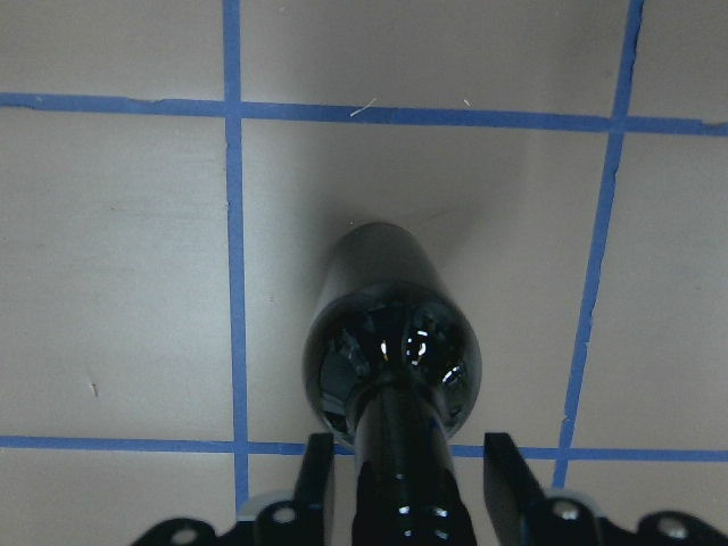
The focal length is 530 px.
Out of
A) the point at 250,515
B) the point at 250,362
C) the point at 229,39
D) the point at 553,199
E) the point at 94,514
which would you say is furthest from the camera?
the point at 94,514

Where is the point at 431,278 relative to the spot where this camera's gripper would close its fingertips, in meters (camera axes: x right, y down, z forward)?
(0.016, -0.056, 0.074)

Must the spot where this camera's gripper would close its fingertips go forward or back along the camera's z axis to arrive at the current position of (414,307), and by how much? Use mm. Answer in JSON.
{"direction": "forward", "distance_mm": 37}

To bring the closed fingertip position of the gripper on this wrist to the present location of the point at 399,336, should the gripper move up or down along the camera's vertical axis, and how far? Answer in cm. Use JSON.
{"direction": "up", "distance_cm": 3.5}

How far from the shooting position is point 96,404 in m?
0.377

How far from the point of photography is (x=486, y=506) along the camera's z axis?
4.86 inches

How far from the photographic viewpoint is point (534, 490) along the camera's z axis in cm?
11.9

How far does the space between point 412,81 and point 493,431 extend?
25.3cm

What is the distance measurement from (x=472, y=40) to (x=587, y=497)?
342 mm

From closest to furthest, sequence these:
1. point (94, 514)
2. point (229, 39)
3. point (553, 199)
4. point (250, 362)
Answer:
1. point (229, 39)
2. point (553, 199)
3. point (250, 362)
4. point (94, 514)

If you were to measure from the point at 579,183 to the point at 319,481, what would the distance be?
28.1 cm

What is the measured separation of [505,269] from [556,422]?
0.127 metres

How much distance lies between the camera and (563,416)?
0.386m

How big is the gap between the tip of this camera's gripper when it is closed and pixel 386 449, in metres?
0.022

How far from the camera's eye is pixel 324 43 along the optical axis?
314 mm

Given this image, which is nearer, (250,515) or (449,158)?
(250,515)

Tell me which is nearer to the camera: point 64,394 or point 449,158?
point 449,158

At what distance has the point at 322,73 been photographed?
318 millimetres

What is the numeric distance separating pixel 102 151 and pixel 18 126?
0.172 ft

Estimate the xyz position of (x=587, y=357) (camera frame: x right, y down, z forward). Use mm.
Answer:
(155, 61, 374)

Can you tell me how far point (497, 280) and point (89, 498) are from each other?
346mm

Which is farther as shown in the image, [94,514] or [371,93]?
[94,514]

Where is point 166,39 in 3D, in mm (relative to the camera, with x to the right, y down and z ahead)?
(-120, -138, 312)

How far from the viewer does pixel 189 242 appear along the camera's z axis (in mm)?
346

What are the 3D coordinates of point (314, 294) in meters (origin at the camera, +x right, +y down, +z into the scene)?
(-0.037, 0.015, 0.357)

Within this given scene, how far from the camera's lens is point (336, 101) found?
0.323 metres

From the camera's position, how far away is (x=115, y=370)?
0.370 metres
